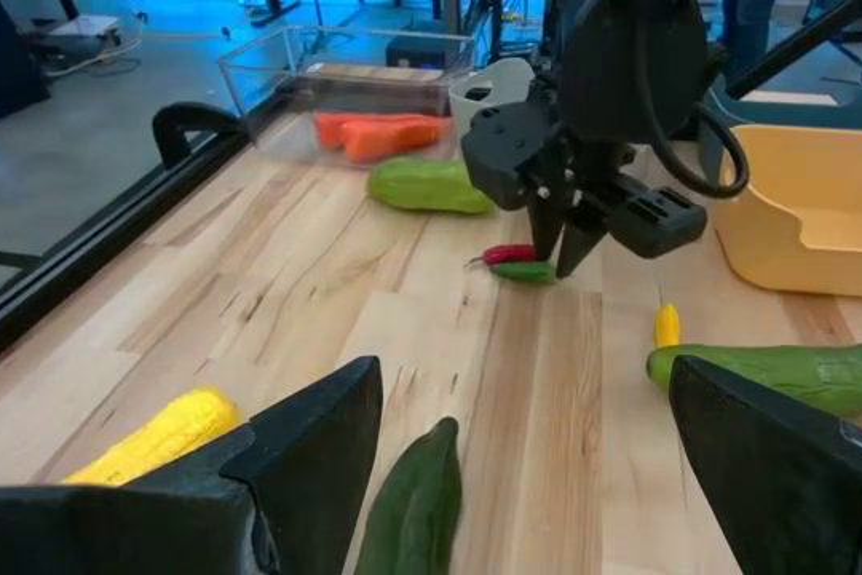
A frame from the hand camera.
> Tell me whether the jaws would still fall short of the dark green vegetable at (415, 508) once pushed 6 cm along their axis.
yes
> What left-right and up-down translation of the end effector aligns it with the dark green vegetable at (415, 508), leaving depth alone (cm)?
left: 4.0 cm, down: 12.1 cm
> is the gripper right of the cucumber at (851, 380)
no
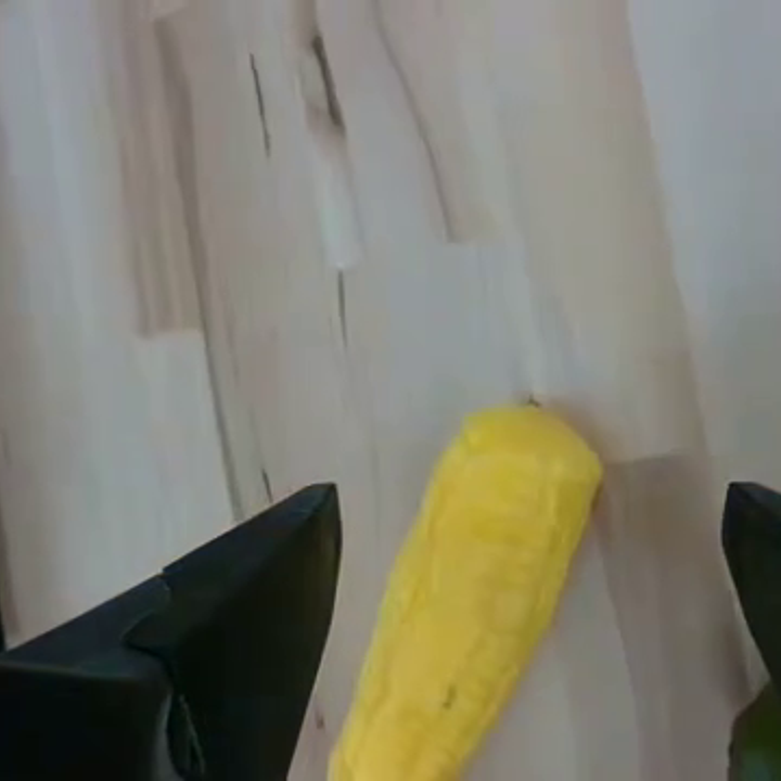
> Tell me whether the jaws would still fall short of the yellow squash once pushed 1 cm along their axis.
yes
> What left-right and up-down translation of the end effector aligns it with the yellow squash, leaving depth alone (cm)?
left: 0.7 cm, down: 2.4 cm
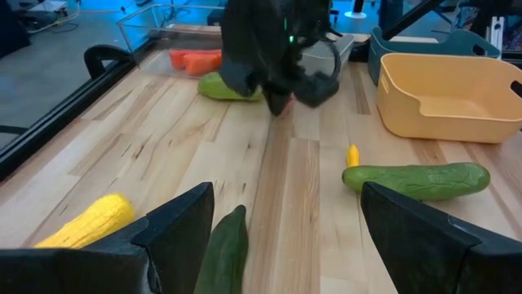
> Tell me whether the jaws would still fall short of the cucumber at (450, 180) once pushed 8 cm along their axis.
yes
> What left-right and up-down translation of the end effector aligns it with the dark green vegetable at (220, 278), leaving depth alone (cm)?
left: 4.6 cm, down: 12.1 cm
